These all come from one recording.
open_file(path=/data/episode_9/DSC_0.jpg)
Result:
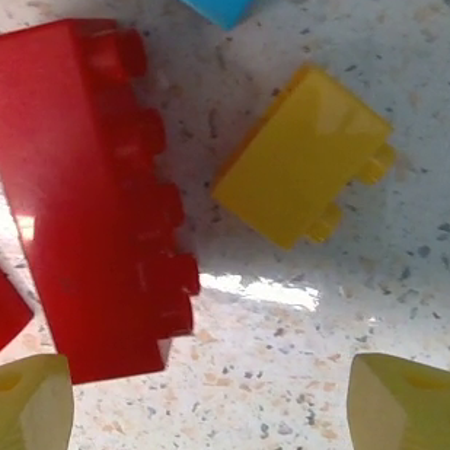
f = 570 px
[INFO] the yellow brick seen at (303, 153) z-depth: 107 mm
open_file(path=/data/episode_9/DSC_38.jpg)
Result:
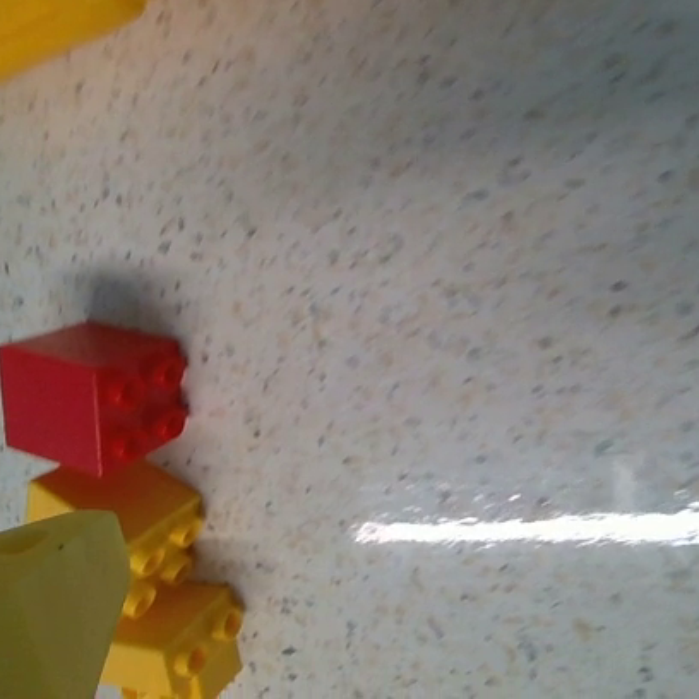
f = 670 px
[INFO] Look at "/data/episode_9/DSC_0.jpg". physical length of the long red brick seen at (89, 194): 66 mm
